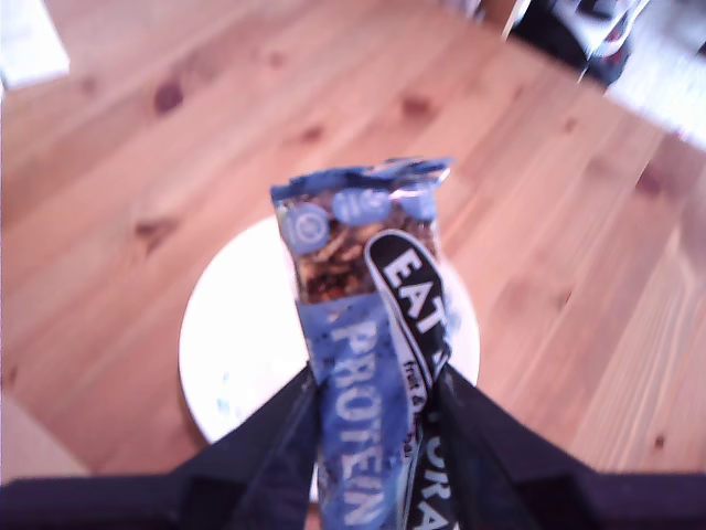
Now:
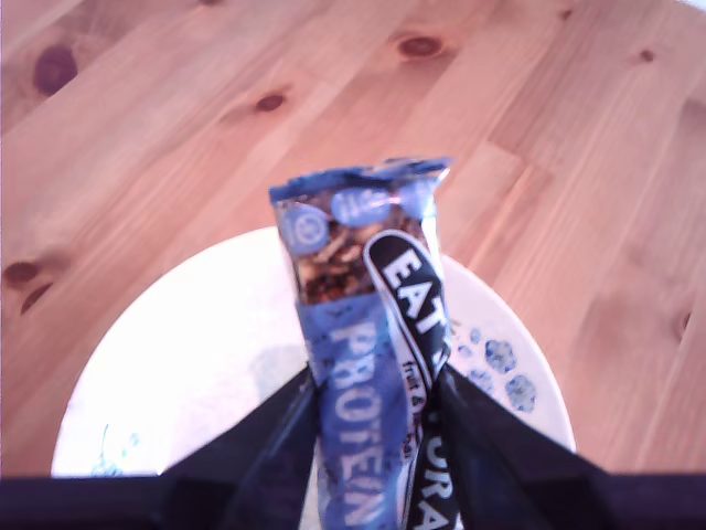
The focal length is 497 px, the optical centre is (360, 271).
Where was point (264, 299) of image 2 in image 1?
hidden
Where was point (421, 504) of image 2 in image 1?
moved
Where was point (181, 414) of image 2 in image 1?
[248, 317]
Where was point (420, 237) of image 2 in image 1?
moved
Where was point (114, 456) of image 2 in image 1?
[212, 332]
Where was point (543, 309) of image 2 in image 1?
[476, 282]
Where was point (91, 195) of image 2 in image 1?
[191, 184]
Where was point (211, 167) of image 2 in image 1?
[270, 173]
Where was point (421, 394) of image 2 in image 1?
moved
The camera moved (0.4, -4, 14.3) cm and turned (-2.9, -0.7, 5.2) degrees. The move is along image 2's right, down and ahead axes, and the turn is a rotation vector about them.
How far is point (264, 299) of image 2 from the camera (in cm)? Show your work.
Same point in image 1: hidden, so can't triangulate
Depth by eye ≈ 23.4 cm
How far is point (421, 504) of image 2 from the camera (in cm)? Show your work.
Same point in image 1: it moved, so can't triangulate
Depth by eye ≈ 11.7 cm
